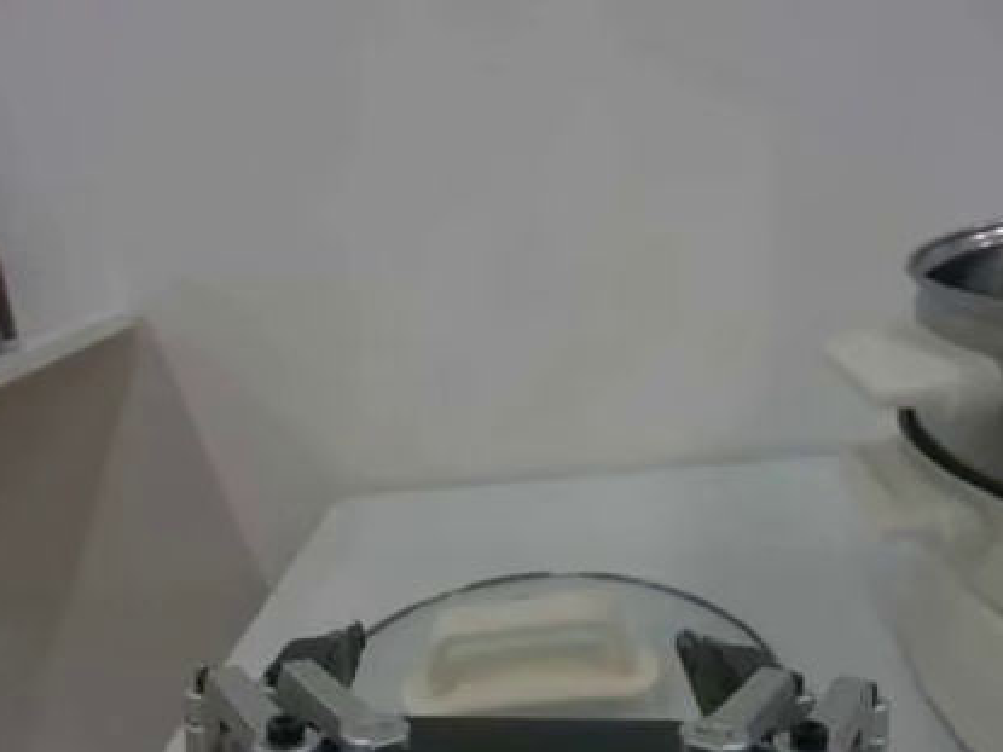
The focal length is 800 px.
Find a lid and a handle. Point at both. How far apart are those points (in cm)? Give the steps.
Lid: pixel (547, 644), depth: about 41.8 cm
Handle: pixel (907, 368), depth: about 31.2 cm
Offset across the image: about 19.0 cm
Depth offset = 41.8 - 31.2 = 10.6 cm
Straight-line distance = sqrt(offset across the image^2 + depth offset^2) = sqrt(19.0^2 + 10.6^2) = 21.8 cm
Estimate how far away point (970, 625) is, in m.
0.351
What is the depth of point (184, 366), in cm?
74.7
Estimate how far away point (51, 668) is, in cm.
90.6
